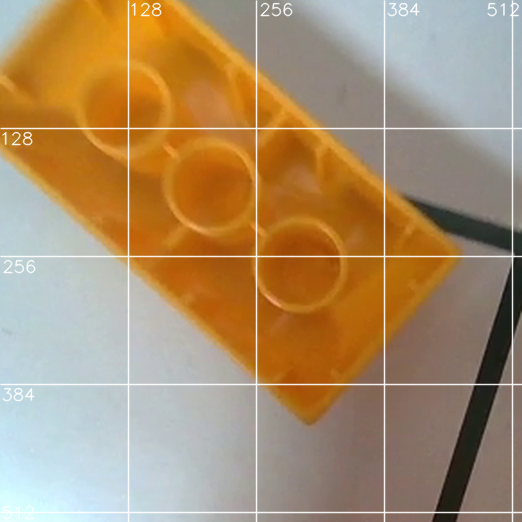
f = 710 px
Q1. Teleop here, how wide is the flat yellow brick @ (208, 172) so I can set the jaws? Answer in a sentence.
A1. The flat yellow brick @ (208, 172) is roughly 0.030 metres across.

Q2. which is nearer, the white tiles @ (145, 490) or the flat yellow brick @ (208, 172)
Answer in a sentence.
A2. Depth-wise, of the white tiles @ (145, 490) and the flat yellow brick @ (208, 172), the nearer is the flat yellow brick.

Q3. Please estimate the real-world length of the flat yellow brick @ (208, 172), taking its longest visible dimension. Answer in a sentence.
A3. The real-world length of the flat yellow brick @ (208, 172) comes to approximately 0.064 metres.

